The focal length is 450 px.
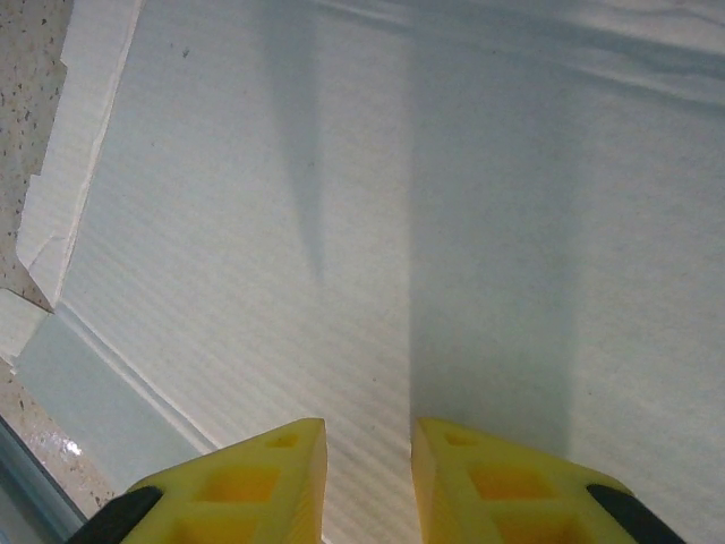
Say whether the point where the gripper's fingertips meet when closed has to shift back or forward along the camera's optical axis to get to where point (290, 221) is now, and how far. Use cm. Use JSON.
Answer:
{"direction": "forward", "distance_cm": 1.8}

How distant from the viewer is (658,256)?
75mm

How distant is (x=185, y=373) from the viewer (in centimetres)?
12.9

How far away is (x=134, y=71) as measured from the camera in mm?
140

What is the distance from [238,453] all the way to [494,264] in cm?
5.9

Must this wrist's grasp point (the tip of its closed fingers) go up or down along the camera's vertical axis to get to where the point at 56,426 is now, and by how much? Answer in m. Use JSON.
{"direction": "down", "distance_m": 0.021}

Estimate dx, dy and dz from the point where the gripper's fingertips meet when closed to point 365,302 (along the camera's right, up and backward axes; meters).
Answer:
(-0.001, 0.029, -0.009)

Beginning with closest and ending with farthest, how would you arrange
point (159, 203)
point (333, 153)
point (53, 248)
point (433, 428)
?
1. point (433, 428)
2. point (333, 153)
3. point (159, 203)
4. point (53, 248)

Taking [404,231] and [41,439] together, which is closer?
[404,231]

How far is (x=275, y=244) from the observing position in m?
0.114

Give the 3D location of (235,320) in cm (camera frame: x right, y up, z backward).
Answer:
(-3.5, -1.2, -12.0)

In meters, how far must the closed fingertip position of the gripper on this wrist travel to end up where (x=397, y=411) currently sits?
0.009

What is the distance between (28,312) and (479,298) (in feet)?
0.568

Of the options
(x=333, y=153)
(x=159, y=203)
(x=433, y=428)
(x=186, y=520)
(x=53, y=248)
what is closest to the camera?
(x=186, y=520)

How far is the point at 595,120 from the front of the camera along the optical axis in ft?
0.262

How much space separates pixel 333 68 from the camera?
0.106 metres

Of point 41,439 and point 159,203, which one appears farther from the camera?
point 41,439

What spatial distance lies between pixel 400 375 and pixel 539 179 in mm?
50

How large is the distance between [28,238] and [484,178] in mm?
174

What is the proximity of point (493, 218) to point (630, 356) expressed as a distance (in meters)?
0.035

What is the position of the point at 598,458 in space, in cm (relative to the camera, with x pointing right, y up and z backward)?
(4.3, -3.3, -8.0)

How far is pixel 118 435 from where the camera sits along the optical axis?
144mm

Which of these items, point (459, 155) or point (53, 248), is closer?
point (459, 155)

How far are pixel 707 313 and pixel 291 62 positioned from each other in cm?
10.4

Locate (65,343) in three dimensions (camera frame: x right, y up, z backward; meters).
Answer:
(-0.108, -0.024, -0.158)

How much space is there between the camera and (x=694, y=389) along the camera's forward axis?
0.240 feet

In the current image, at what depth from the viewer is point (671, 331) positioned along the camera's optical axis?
0.245 feet
